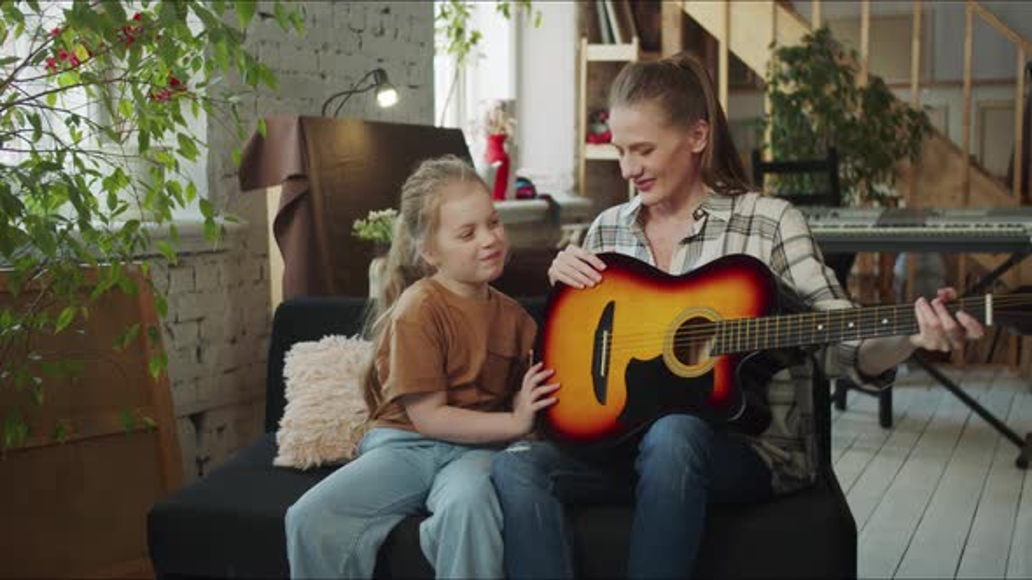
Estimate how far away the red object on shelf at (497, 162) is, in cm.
487.5
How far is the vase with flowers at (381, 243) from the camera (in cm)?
318.9
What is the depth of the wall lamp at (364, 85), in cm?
386.7
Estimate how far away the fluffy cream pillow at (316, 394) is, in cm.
223.6
